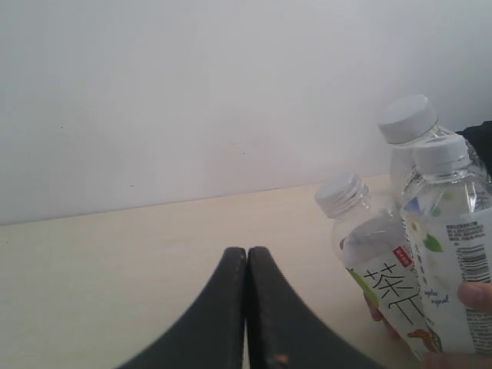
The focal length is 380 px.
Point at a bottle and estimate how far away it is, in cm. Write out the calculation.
Location: (450, 224)
Endpoints: (449, 136), (449, 351)
Size in pixels = 351 - 136 = 215 px
True size ~ 13.4 cm
Distance from the camera = focal length * true size / size in pixels = 380 * 13.4 / 215 = 23.7 cm
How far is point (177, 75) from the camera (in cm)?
63.5
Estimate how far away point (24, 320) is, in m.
0.450
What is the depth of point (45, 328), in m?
0.435
